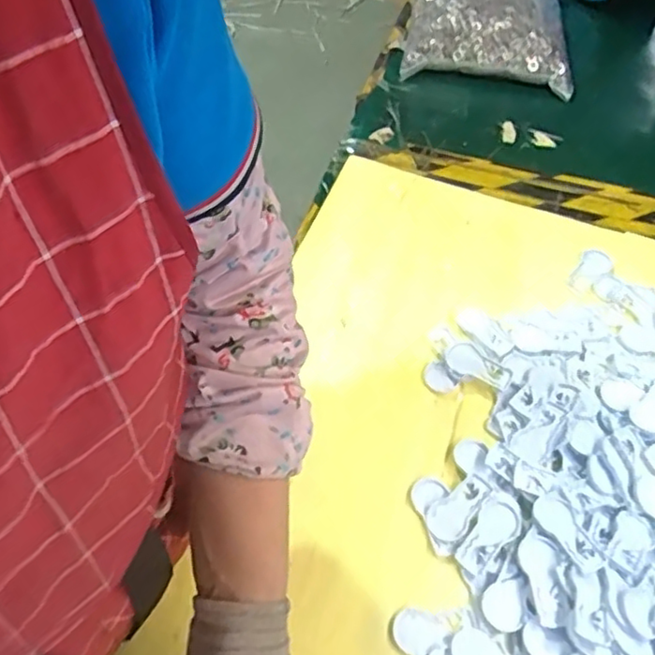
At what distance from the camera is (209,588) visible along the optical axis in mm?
380

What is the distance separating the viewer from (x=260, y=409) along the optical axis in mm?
388

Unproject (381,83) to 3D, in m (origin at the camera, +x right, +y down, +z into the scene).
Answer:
(0.076, -0.341, 0.901)

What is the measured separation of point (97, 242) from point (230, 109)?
0.12 m

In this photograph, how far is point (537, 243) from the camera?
758mm

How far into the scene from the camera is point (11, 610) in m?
0.27

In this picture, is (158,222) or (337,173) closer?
(158,222)

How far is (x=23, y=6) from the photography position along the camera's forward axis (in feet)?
0.61

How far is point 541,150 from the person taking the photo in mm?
842

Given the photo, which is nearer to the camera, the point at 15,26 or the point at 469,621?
the point at 15,26

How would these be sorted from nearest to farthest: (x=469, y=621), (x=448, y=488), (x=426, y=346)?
(x=469, y=621) → (x=448, y=488) → (x=426, y=346)

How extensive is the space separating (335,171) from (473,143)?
194 millimetres

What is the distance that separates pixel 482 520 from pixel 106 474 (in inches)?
14.50

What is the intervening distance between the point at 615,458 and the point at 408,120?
493mm

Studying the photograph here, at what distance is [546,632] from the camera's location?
19.98 inches

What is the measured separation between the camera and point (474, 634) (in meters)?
0.52

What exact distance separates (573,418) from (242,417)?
13.79 inches

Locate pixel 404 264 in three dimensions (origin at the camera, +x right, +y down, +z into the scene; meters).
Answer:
(0.086, -0.071, 0.733)

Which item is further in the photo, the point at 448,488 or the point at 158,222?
the point at 448,488

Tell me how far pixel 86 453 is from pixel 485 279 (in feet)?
1.77

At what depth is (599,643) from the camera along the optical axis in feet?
1.60

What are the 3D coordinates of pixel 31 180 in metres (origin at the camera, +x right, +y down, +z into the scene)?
(-0.097, -0.048, 0.207)

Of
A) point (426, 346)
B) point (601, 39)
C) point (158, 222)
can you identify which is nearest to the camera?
point (158, 222)
